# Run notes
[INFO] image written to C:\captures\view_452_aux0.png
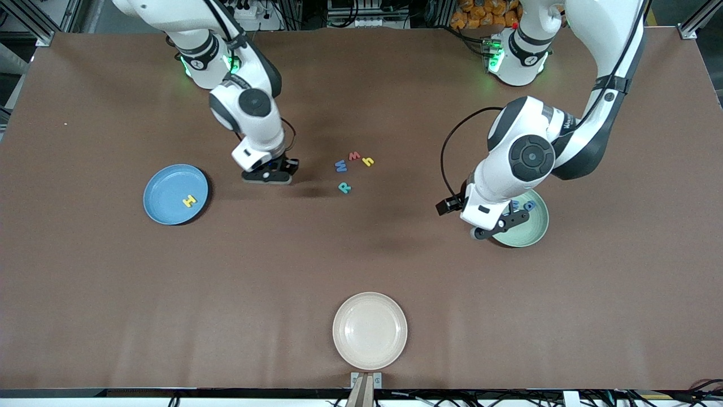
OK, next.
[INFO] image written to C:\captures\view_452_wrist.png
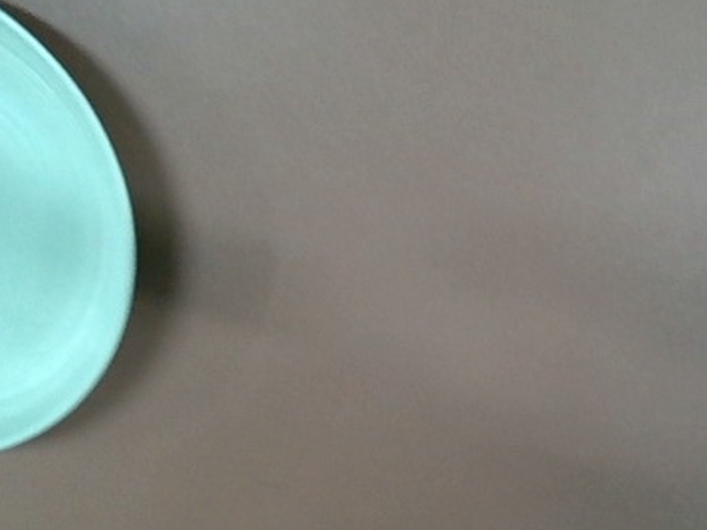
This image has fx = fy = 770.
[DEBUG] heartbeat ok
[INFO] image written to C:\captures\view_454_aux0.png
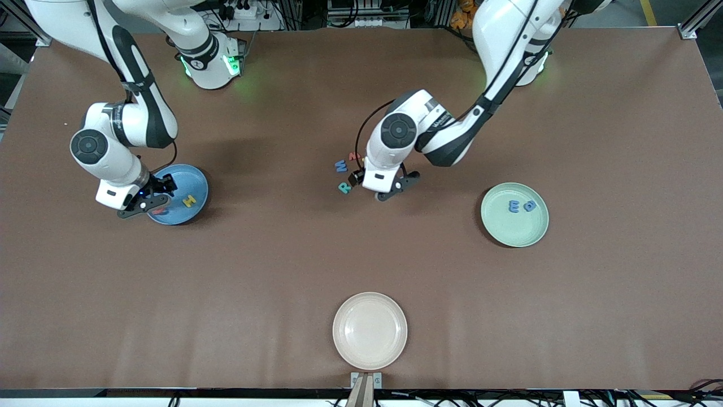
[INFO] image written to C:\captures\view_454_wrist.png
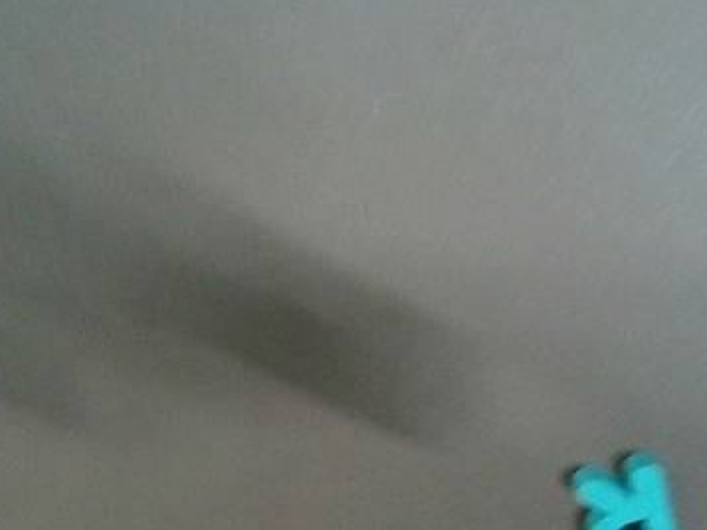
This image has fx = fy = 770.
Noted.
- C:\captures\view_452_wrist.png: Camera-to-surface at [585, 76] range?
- That's 30.8 cm.
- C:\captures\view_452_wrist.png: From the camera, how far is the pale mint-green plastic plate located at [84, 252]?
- The pale mint-green plastic plate located at [84, 252] sits about 33.1 cm away.
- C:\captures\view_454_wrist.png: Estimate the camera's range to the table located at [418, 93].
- About 19.7 cm from the camera.
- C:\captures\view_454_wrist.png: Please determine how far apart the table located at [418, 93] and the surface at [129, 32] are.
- My estimate is 7.2 cm.
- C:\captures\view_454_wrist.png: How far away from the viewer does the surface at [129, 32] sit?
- Estimated at 19.9 cm.
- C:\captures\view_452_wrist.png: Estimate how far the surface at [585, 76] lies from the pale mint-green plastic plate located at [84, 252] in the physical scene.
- Roughly 21.7 cm in a straight line.
